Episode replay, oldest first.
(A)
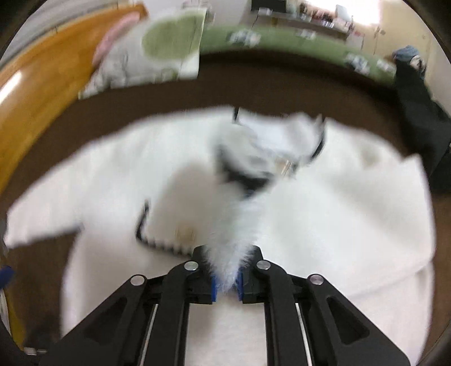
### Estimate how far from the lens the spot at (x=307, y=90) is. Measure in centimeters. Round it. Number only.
36

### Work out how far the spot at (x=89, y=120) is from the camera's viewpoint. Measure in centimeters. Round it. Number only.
37

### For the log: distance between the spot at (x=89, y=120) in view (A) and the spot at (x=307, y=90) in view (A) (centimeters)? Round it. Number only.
62

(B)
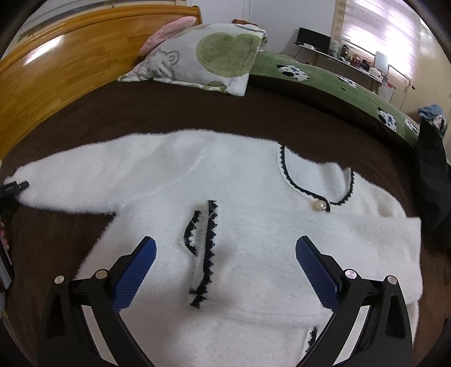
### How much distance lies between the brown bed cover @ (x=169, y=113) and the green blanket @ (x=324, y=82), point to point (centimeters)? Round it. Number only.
54

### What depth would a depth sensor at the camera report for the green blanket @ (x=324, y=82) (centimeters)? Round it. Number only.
46

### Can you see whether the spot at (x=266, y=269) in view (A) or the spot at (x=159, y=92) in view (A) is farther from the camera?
spot at (x=159, y=92) in view (A)

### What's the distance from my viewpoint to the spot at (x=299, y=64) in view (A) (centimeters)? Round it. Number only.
41

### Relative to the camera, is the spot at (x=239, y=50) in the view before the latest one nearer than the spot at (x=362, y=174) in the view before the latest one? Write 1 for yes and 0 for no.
0

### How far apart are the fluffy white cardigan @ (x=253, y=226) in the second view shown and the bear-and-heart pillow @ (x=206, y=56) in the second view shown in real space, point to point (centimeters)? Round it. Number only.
62

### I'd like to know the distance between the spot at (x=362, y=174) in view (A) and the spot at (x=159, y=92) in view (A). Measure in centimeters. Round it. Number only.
50

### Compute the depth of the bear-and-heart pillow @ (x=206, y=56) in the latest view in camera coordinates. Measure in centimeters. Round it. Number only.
50

